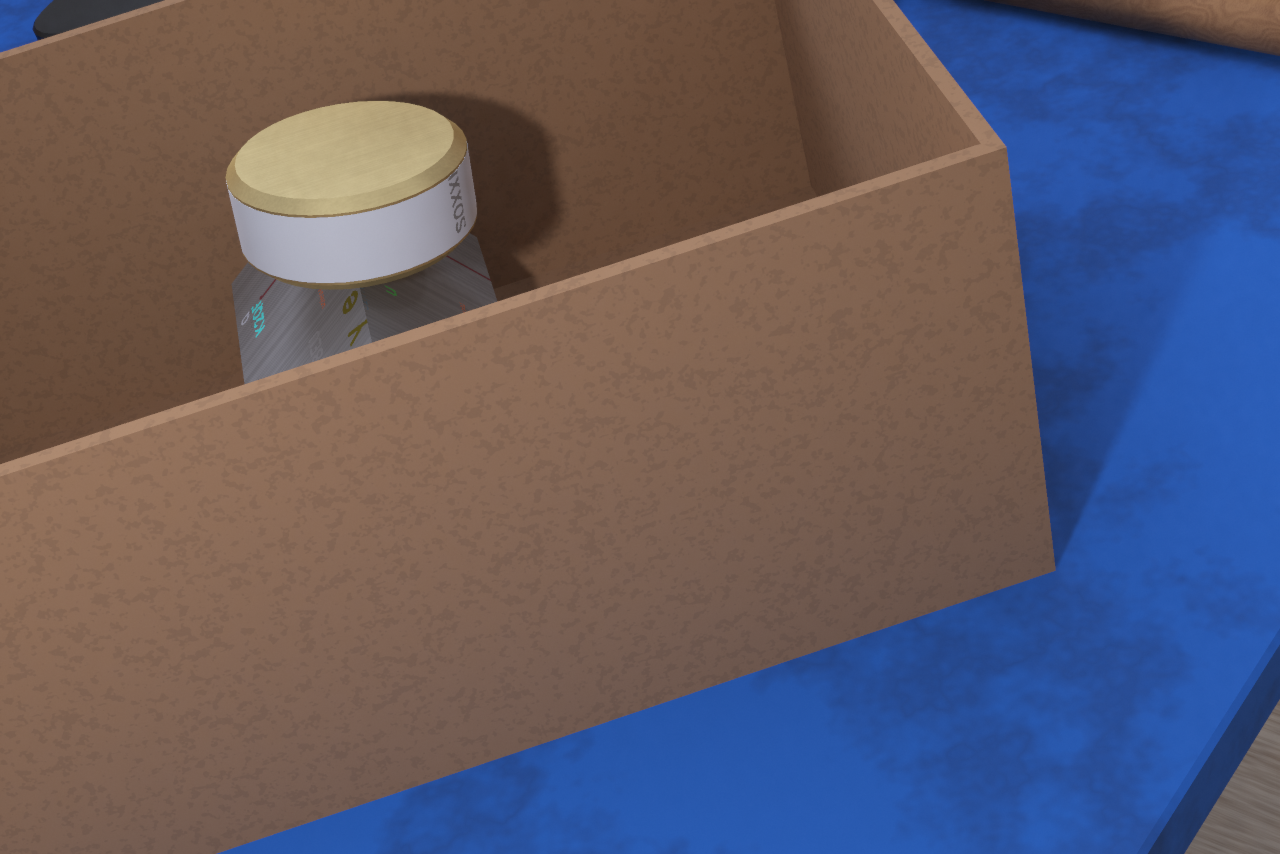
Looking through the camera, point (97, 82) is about 74 cm away.
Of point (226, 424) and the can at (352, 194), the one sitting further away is the can at (352, 194).
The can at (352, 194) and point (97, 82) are 15 cm apart.
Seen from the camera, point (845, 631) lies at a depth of 64 cm.
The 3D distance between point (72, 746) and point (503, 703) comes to 13 cm.
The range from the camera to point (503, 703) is 63 cm.
